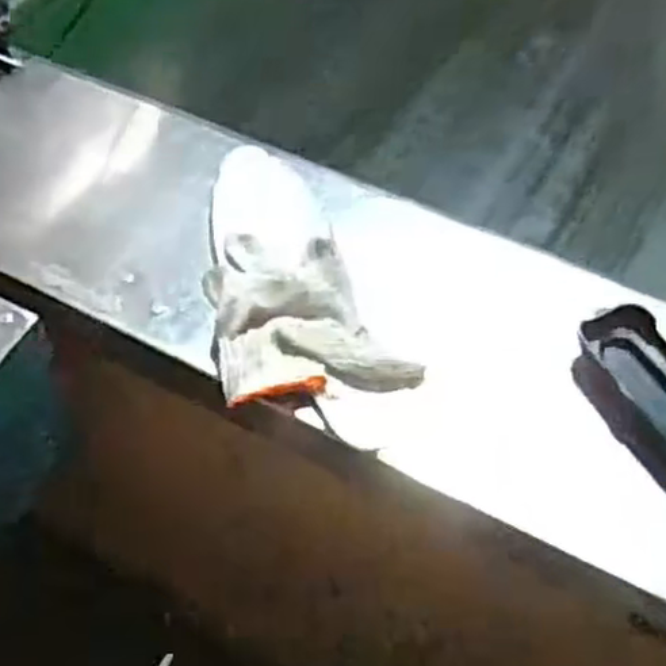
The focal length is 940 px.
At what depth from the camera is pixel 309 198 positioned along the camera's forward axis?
69.5 cm

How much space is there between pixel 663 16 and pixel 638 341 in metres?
0.497

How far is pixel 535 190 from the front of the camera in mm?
761

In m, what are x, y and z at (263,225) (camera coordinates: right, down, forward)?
(-0.051, -0.079, 0.676)

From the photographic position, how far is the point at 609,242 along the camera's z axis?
726 mm

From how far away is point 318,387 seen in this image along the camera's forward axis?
59.6 cm

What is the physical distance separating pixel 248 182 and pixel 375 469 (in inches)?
9.58

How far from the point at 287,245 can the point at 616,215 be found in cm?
26.7

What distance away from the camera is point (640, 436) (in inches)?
23.32

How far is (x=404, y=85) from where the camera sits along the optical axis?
880 millimetres

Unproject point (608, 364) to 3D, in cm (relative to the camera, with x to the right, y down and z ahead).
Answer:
(17.5, 1.9, 61.1)

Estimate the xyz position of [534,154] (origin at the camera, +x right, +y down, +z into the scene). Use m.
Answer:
(0.166, -0.149, 0.787)

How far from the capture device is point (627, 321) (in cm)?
61.1

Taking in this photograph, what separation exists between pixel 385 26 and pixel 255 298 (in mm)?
439

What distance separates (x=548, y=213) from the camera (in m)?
0.744

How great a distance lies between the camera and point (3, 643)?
2.027 ft
